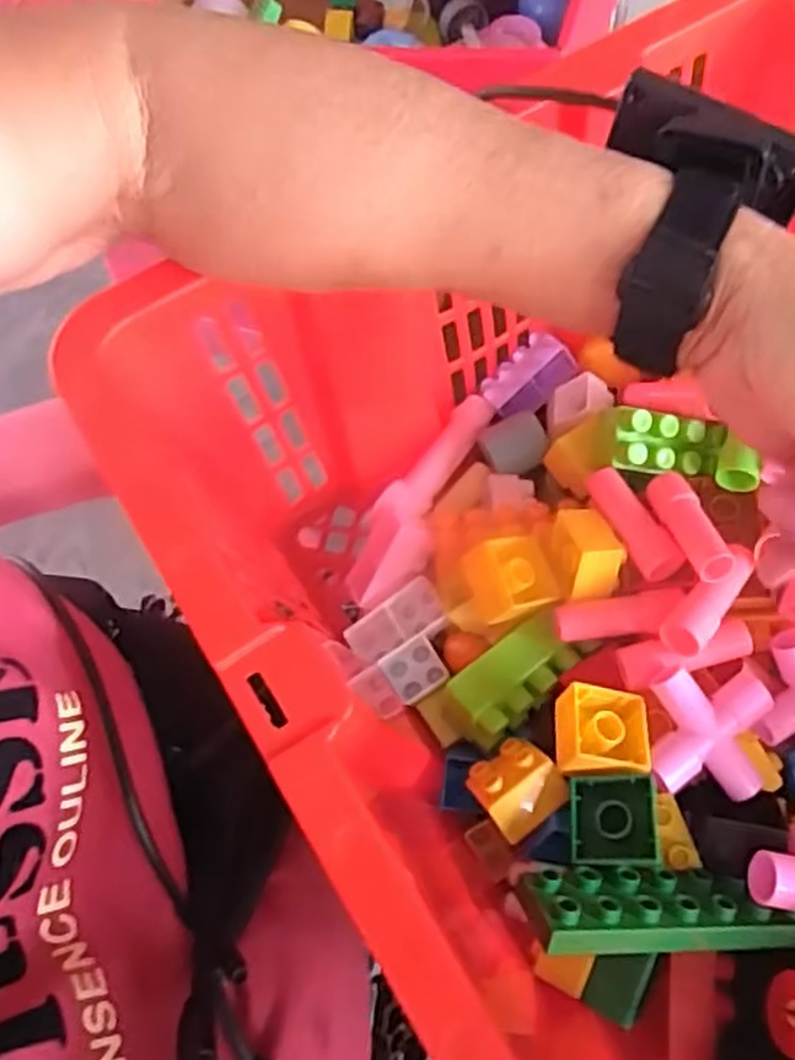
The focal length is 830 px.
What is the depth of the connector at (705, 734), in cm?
33.4
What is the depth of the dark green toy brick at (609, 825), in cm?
31.5
